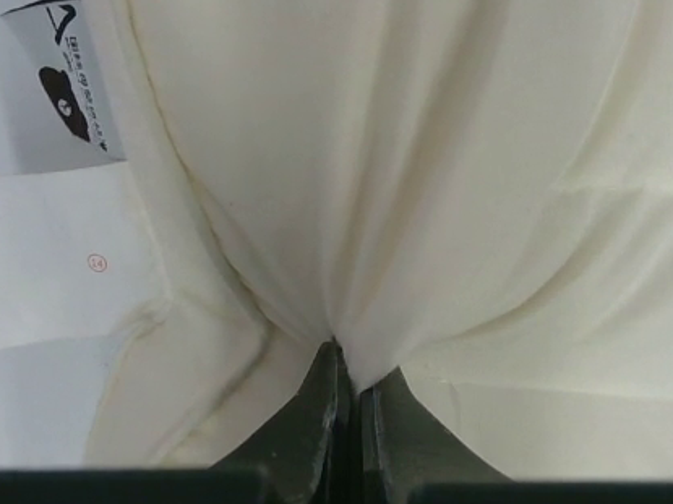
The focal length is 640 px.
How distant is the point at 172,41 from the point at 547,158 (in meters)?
0.128

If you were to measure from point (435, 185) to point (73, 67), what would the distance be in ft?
0.436

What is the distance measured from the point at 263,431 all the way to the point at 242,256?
11.2 cm

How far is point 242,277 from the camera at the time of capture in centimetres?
20.4

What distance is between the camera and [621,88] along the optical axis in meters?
0.228

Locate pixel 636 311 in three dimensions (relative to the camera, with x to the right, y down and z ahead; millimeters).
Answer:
(127, 25, 262)

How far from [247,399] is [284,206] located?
0.216 feet

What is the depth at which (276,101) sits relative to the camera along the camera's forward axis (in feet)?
0.638

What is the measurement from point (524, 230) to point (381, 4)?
9.0 centimetres

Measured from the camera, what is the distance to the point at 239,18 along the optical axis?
0.197 meters

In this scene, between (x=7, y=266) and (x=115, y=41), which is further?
(x=7, y=266)

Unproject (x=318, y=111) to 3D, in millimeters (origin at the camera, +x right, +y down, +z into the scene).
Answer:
(-5, -42, 192)

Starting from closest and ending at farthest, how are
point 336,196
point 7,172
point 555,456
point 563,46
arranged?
point 336,196 → point 563,46 → point 7,172 → point 555,456

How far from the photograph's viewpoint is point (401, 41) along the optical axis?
7.63 inches

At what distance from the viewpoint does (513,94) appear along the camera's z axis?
20.8 centimetres

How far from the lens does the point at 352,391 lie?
11.1cm

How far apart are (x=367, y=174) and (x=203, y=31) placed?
6.7 cm

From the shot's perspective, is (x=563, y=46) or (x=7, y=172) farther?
(x=7, y=172)

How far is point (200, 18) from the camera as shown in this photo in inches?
7.78

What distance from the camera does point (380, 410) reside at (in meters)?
0.100

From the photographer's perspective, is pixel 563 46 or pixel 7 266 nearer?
pixel 563 46

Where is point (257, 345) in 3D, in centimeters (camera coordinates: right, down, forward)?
(-2.6, 3.1, 20.7)

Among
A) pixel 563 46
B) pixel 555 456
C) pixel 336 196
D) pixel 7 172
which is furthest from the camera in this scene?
pixel 555 456
